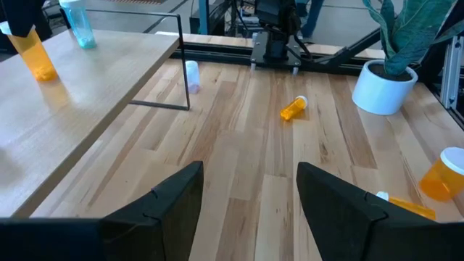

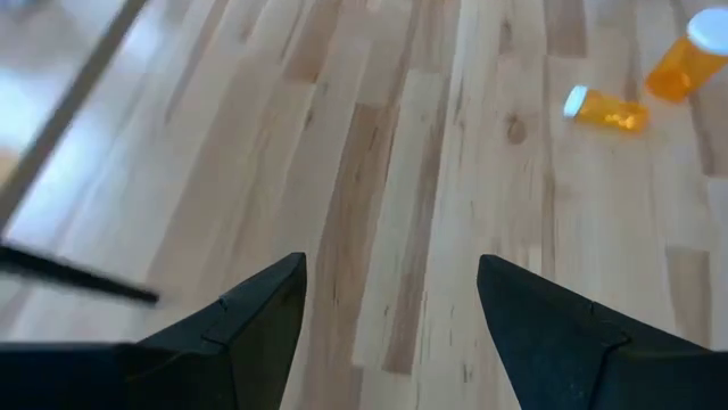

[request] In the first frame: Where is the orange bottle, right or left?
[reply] Left.
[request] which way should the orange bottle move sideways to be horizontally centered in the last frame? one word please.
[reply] Left.
